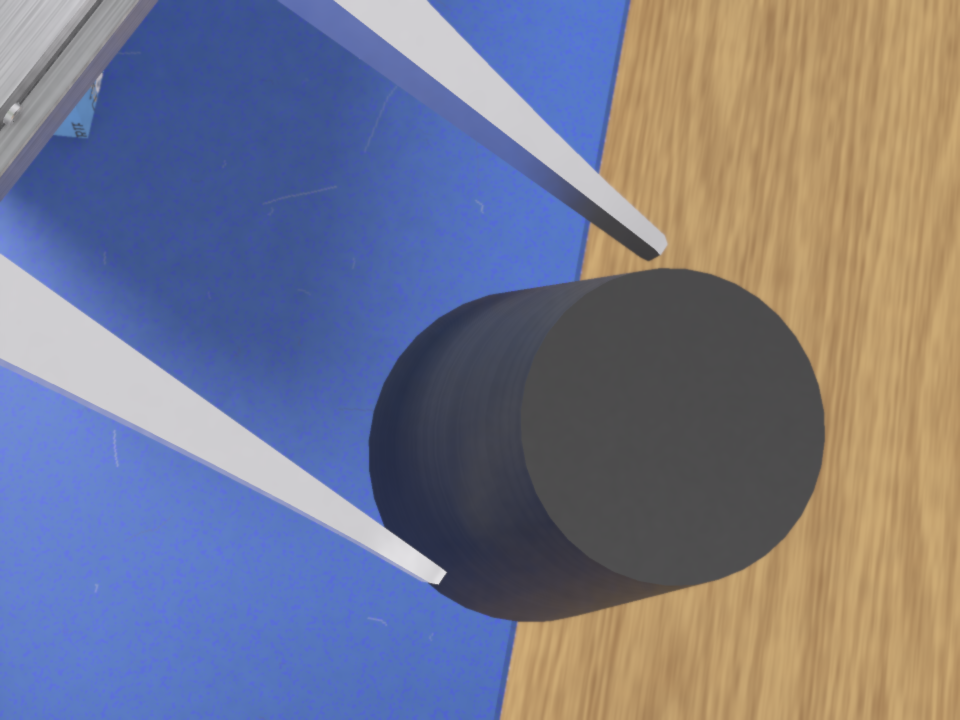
[request] Give me the depth of the cup at (597, 442).
[reply] ~29.4cm.
[request] Tell me by how much the spot at pixel (946, 511) is farther from the camera than the spot at pixel (718, 322).
[reply] ~128.1cm.
[request] Need to know if the spot at pixel (306, 570) is further from the camera than the spot at pixel (518, 109).
[reply] Yes.
[request] Need to know if the spot at pixel (802, 479) is further from the camera than the spot at pixel (422, 214).
[reply] No.
